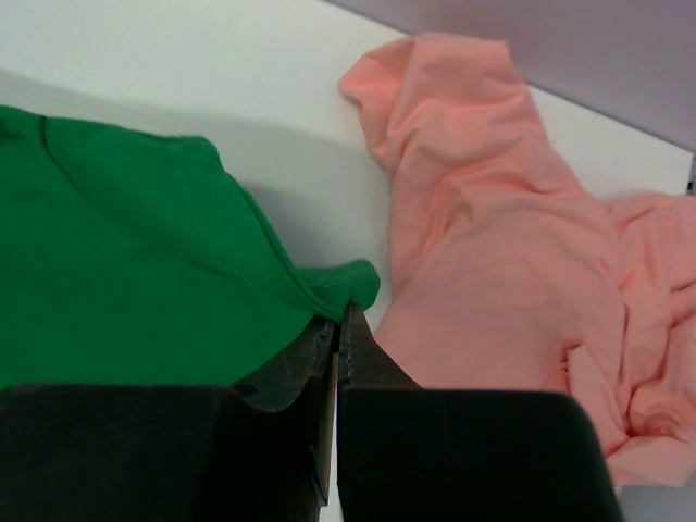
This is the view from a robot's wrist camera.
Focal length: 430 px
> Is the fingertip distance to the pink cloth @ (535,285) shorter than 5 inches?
no
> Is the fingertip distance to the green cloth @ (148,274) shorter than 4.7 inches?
no
